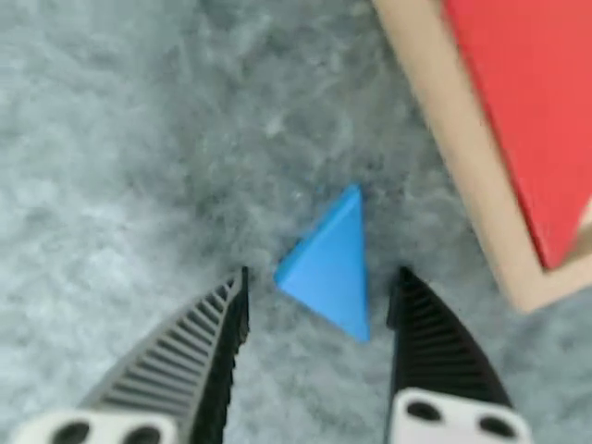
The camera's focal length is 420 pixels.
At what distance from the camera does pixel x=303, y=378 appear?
around 139 mm
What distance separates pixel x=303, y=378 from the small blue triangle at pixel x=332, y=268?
around 47 mm
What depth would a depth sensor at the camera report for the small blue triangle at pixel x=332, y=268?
around 114 mm
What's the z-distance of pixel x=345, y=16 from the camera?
around 97 mm
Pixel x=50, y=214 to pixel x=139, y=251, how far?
around 25 mm
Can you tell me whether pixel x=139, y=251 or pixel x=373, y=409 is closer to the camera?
pixel x=139, y=251
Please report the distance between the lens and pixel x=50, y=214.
around 116 mm
